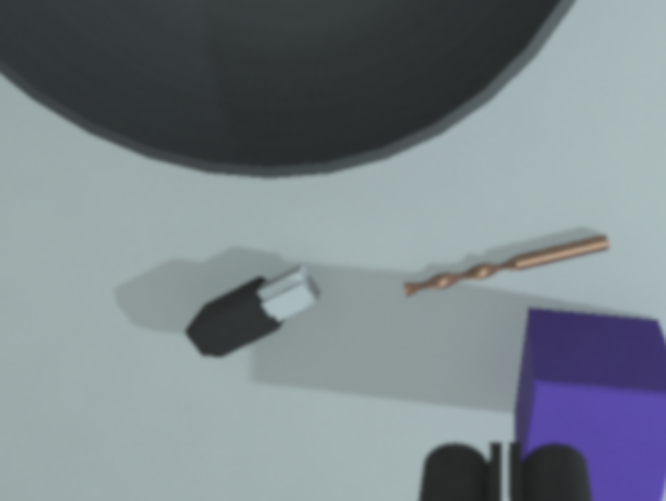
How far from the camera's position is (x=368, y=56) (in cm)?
20.5

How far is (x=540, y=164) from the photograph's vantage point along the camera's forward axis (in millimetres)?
224

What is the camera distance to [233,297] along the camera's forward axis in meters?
0.25

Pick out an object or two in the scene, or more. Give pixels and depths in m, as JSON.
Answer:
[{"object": "plug", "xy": [250, 311], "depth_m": 0.249}, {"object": "block", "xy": [603, 401], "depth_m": 0.205}]

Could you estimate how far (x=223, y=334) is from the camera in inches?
10.01

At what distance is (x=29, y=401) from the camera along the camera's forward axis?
0.979ft

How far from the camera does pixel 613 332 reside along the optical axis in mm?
230
